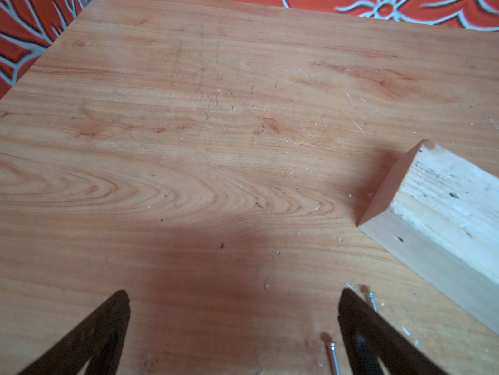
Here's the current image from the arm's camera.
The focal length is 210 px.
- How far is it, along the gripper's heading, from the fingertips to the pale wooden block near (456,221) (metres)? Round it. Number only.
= 0.05
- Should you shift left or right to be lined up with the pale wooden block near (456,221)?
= right
